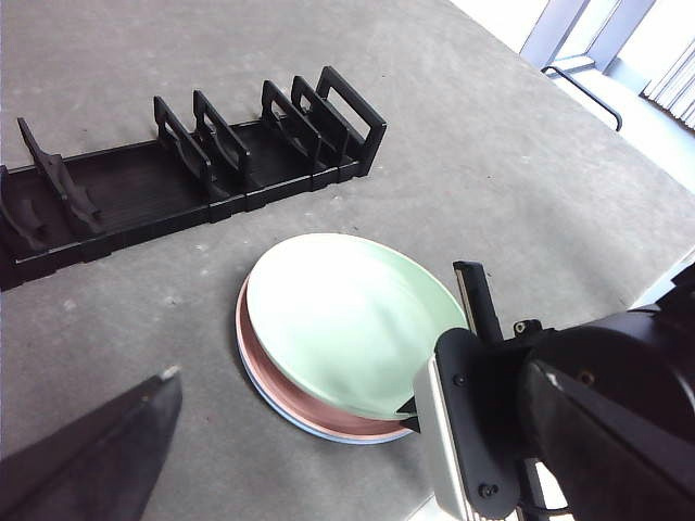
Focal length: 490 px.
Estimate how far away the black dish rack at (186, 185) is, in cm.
48.3
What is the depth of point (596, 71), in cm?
333.3
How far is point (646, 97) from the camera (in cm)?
325.6
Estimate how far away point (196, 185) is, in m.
0.521
